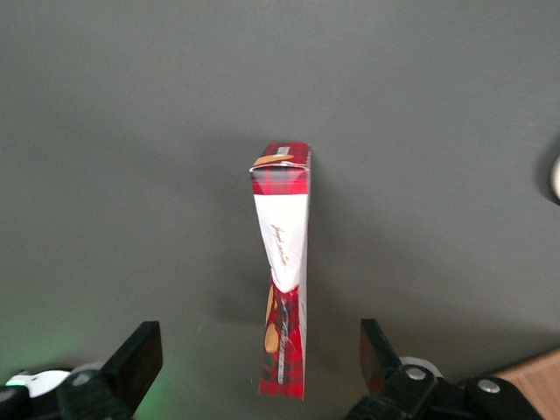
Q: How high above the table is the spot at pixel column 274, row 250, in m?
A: 0.11
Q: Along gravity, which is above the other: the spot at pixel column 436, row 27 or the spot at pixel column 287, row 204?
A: spot at pixel column 287, row 204
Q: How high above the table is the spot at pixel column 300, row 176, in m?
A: 0.11
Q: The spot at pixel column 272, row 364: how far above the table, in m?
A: 0.10
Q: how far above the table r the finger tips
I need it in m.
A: 0.19
